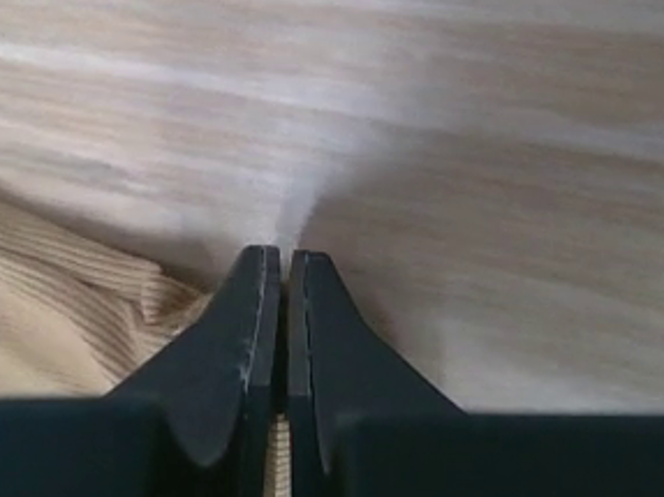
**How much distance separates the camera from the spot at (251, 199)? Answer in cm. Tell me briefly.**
The camera is separated from the spot at (251, 199) by 15.6 centimeters.

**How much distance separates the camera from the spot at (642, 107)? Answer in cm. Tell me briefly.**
The camera is separated from the spot at (642, 107) by 12.2 centimeters.

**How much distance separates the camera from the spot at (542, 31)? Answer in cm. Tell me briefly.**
The camera is separated from the spot at (542, 31) by 12.4 centimeters.

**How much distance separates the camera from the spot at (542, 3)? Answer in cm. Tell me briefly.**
The camera is separated from the spot at (542, 3) by 12.2 centimeters.

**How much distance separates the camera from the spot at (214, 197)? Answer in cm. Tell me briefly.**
The camera is separated from the spot at (214, 197) by 16.0 centimeters.

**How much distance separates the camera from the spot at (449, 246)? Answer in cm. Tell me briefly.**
The camera is separated from the spot at (449, 246) by 14.3 centimeters.

